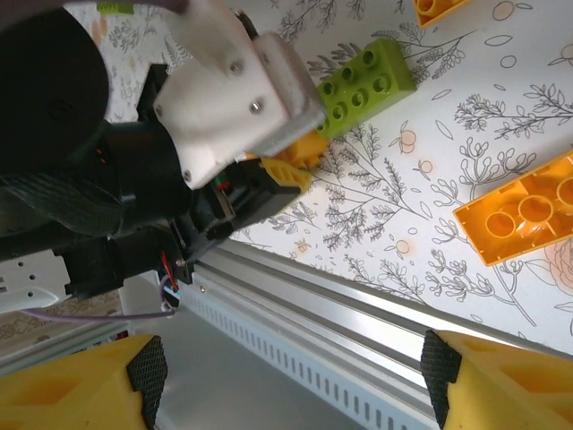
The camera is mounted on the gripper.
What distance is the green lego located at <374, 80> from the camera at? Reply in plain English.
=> It's roughly 7.5 inches from the lens.
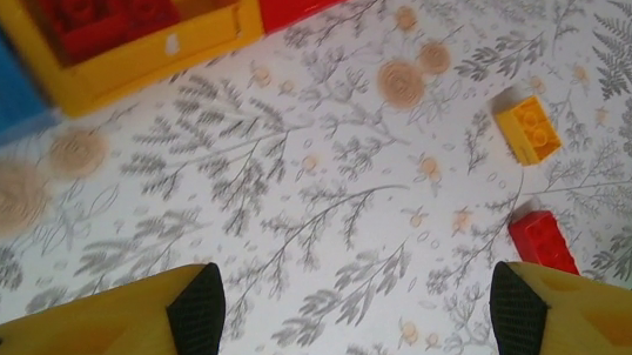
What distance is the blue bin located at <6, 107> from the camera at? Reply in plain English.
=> It's roughly 7.9 inches from the lens.
